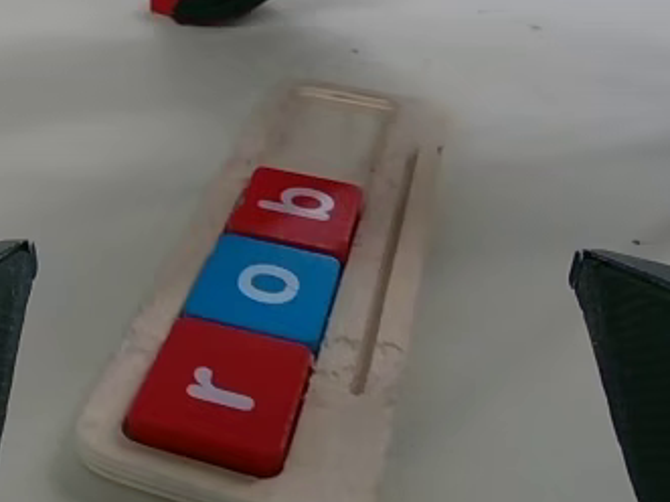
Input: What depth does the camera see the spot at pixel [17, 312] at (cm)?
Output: Depth: 9.5 cm.
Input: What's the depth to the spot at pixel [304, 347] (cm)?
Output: It's 18.3 cm away.
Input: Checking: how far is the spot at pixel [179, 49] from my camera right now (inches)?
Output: Estimated at 12.6 in.
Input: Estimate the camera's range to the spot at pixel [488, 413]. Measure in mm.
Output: 189 mm or so.
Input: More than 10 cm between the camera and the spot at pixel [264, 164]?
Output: yes
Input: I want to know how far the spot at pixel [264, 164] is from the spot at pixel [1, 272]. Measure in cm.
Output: About 17.1 cm.
